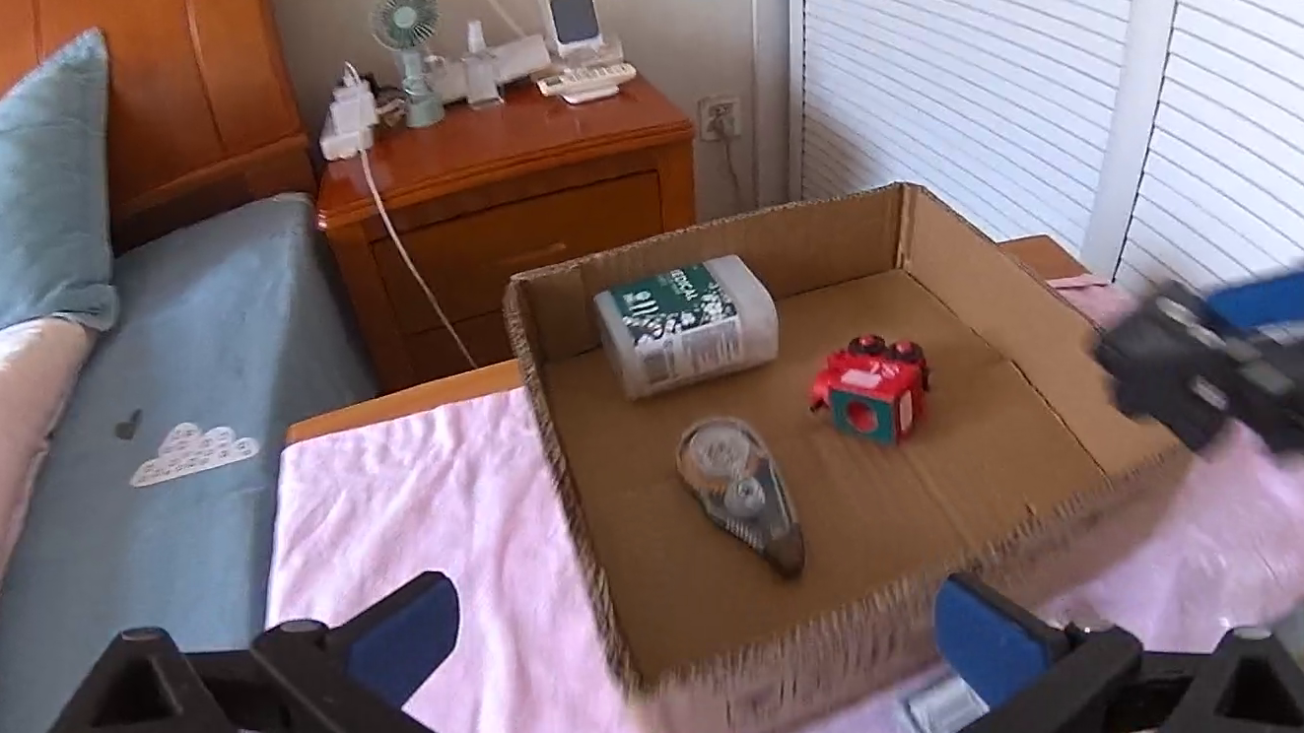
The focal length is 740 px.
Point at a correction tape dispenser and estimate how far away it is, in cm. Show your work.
Location: (741, 494)
Opposite edges: (713, 522), (781, 474)
Size in pixels = √((781 - 713)² + (522 - 474)²) = 83 px
Physical size ≈ 3.7 cm
Distance from the camera = focal length × physical size / size in pixels = 740 × 3.7 / 83 = 33.0 cm
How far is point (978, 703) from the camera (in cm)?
25.1
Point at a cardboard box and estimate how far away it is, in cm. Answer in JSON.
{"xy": [1052, 523], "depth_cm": 23.0}
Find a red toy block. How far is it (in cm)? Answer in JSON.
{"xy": [871, 390], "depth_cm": 32.7}
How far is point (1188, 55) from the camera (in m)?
0.482
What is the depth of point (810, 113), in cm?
125.1
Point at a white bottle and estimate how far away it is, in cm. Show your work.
Location: (687, 326)
Opposite edges: (603, 349), (773, 301)
Size in pixels = √((773 - 603)² + (349 - 301)²) = 177 px
Physical size ≈ 8.9 cm
Distance from the camera = focal length × physical size / size in pixels = 740 × 8.9 / 177 = 37.2 cm
